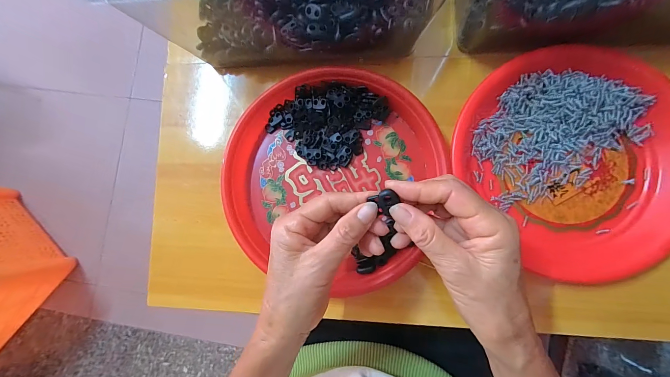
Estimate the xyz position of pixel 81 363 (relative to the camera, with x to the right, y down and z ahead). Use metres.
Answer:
(-0.803, 0.556, 0.897)

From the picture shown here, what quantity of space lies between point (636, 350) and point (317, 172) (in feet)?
2.975

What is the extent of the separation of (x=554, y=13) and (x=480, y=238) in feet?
0.735

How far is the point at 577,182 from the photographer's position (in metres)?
0.297

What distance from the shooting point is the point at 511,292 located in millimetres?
180

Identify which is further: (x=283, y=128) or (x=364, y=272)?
(x=283, y=128)

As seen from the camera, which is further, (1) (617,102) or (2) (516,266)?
(1) (617,102)

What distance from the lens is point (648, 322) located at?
0.946 ft

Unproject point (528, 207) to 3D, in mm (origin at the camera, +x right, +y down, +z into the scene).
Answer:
(205, 21, 299)

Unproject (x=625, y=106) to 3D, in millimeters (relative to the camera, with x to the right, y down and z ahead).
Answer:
(293, -83, 285)

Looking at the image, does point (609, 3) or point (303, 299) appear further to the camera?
point (609, 3)

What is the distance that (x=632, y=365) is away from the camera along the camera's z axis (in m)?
0.663

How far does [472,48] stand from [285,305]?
12.69 inches

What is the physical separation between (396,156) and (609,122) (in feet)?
0.704

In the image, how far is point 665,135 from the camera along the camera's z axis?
28.4cm

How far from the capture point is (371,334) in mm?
383

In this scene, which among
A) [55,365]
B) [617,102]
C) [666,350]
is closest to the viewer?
[617,102]

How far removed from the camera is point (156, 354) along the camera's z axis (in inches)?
34.00

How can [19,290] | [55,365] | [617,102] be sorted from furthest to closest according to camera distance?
[55,365]
[19,290]
[617,102]

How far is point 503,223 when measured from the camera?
18.3 centimetres

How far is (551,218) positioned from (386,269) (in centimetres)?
18.3

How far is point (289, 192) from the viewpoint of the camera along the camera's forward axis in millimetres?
329

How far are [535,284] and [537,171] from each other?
0.120m
